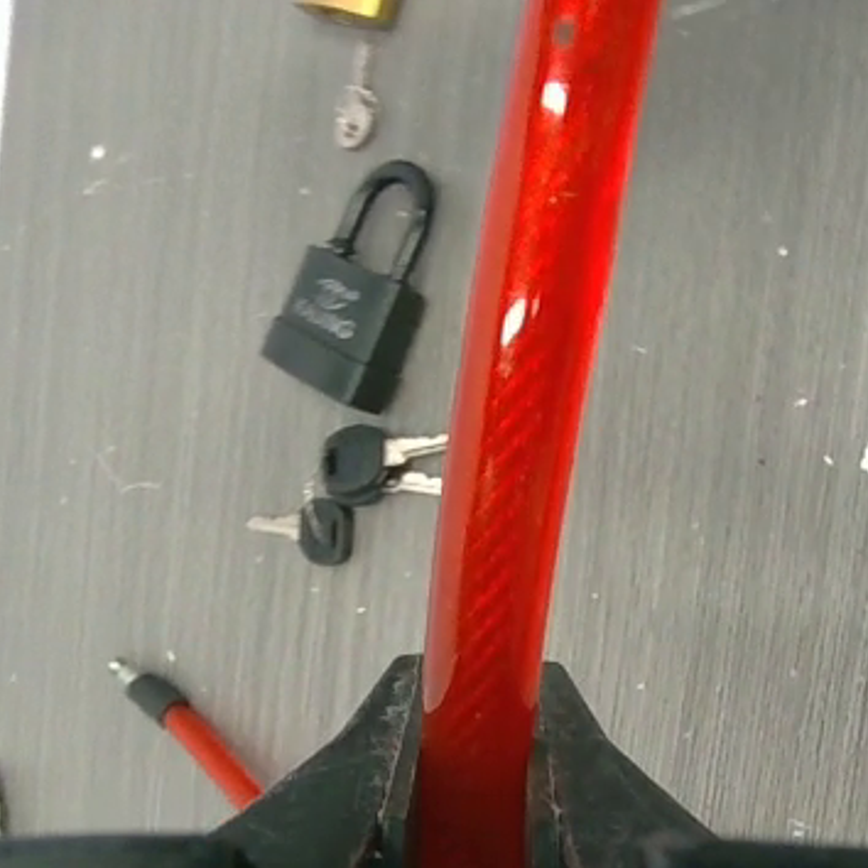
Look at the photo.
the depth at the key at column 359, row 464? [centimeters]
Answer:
The depth is 36.0 centimeters.
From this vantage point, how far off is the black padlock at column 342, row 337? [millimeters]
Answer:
About 350 millimeters from the camera.
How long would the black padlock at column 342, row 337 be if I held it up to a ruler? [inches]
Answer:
My estimate is 3.4 inches.
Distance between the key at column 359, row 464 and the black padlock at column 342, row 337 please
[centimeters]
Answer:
They're about 4.7 centimeters apart.
